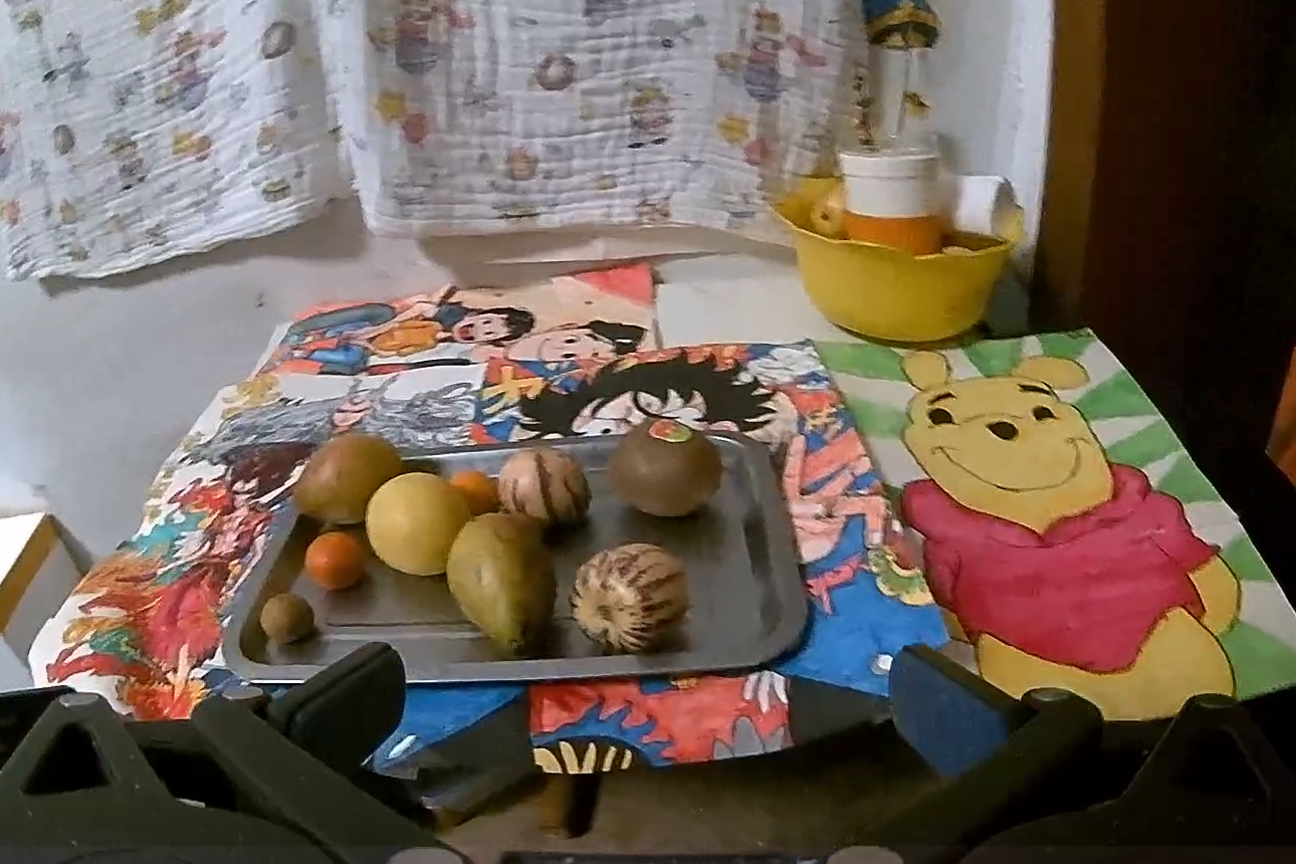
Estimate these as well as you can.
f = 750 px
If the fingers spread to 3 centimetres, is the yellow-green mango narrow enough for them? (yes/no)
No

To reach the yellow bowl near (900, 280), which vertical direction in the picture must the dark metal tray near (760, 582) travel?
Up

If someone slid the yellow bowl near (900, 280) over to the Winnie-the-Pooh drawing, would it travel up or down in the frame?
Down

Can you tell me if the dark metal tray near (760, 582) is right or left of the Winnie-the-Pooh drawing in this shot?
Left

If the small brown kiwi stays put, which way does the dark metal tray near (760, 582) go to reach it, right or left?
Left

